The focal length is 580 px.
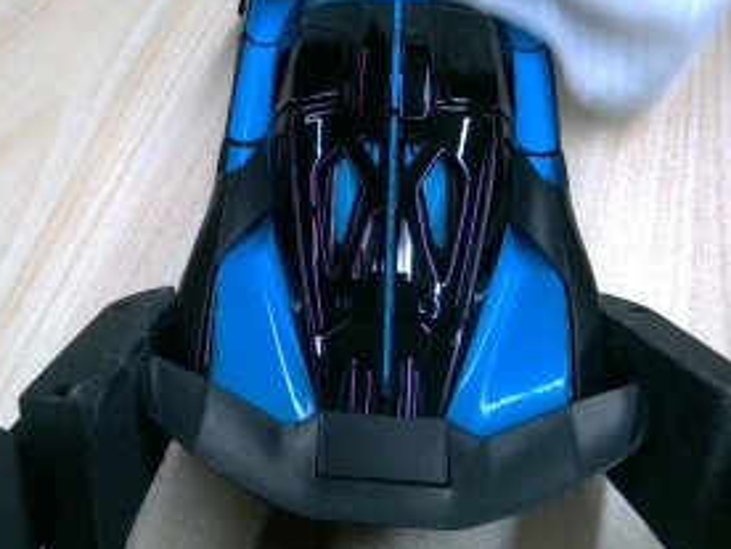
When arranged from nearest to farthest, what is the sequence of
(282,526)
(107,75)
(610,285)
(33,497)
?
(33,497)
(282,526)
(610,285)
(107,75)

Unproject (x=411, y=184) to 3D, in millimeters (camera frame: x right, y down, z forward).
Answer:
(6, -13, 81)

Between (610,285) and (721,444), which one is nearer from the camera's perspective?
(721,444)

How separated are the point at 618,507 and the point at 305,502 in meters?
0.07

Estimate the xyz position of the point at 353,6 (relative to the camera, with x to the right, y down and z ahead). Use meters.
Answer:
(-0.002, -0.043, 0.093)

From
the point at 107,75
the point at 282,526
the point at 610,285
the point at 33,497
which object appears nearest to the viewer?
the point at 33,497

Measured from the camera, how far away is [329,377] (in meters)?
0.07

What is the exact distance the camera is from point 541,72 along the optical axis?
0.326 ft

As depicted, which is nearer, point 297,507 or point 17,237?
point 297,507

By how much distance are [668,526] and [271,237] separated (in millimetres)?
63

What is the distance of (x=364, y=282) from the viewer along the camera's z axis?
7.7 cm

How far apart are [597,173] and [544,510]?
2.88 inches

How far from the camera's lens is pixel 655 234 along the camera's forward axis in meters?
0.12

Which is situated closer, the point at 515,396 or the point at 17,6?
the point at 515,396

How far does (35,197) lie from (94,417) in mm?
90

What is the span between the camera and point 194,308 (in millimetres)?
77

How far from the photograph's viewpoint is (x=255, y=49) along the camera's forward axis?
10.2 cm

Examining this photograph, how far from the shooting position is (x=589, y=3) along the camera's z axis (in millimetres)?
101

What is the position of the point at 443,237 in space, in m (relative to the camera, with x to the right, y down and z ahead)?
(0.010, -0.005, 0.080)

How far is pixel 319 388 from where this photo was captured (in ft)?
0.24

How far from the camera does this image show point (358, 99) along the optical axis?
0.280 ft

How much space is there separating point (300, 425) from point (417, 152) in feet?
0.14

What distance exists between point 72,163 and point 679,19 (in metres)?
0.13
